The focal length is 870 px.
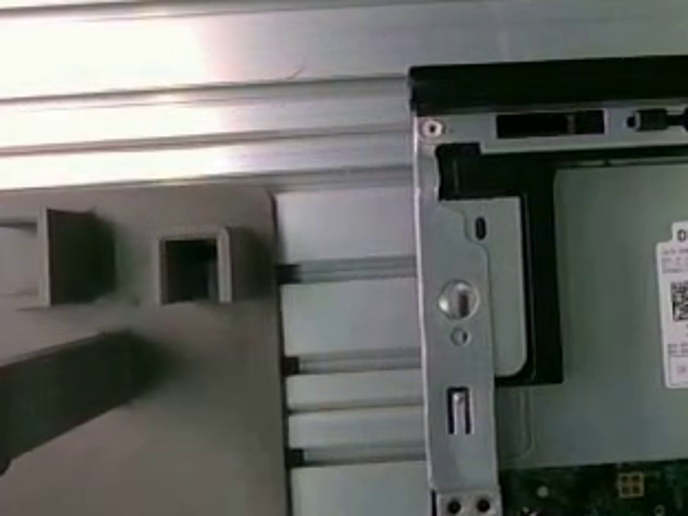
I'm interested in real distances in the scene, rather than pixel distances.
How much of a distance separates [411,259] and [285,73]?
99mm

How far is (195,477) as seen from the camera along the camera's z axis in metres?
0.39

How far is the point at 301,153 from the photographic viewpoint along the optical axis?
388 millimetres

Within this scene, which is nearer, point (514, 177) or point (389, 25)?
point (514, 177)

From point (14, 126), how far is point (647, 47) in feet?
0.93

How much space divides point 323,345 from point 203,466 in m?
0.07

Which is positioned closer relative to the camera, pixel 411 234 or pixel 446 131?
pixel 446 131

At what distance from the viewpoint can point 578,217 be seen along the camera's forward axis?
0.716 feet

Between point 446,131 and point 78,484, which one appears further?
point 78,484

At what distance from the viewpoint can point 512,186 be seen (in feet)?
0.69

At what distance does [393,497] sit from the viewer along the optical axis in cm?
38.4

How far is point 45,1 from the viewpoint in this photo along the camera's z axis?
400mm

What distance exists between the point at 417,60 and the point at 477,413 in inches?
8.39

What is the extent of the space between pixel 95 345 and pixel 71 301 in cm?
2.5

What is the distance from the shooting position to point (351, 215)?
0.39 m

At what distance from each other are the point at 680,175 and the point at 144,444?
265mm

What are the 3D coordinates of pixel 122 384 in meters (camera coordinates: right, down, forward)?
(-0.092, 0.053, 0.384)

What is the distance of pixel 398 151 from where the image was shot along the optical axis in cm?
38.4

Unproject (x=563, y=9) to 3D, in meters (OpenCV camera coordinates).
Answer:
(0.098, -0.111, 0.375)

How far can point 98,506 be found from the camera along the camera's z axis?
0.39 m

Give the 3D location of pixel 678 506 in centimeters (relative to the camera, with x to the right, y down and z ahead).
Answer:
(13.9, 10.4, 35.3)
